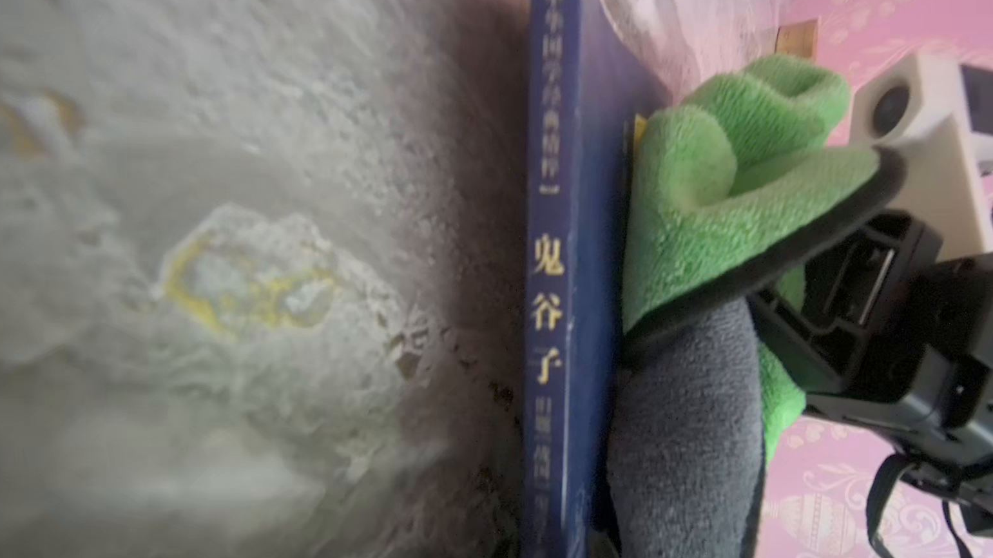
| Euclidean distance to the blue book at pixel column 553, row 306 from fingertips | 5.5 centimeters |
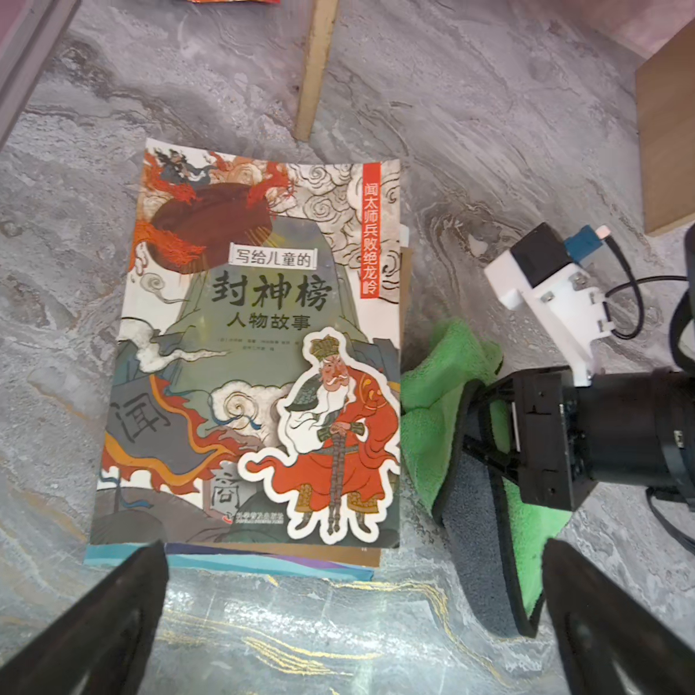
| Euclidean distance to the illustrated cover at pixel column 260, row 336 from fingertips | 16.8 centimeters |
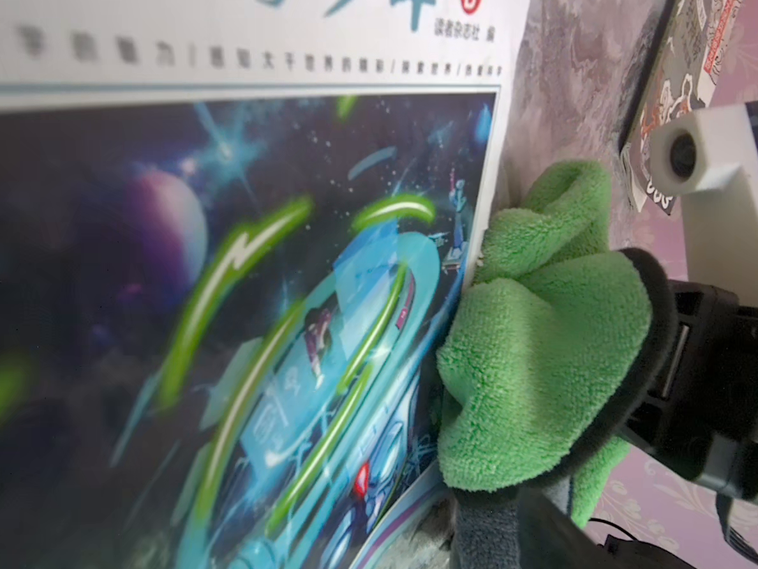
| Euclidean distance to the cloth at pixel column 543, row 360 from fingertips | 9.9 centimeters |
